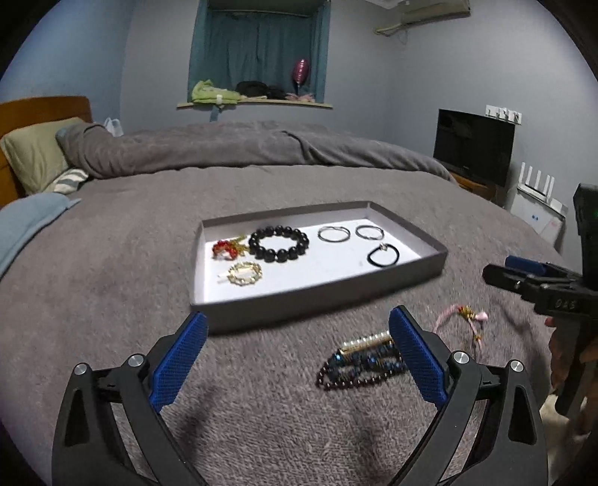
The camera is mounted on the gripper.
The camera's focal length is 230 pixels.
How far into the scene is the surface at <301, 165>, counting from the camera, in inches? Looks like 30.9 inches.
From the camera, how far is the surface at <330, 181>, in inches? The depth is 24.8 inches.
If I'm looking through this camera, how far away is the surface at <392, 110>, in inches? Looks like 86.2 inches.
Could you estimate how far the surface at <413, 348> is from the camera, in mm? It's 80 millimeters away.
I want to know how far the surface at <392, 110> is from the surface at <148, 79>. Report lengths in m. That's roughly 2.683 meters.
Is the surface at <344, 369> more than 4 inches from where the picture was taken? Yes.
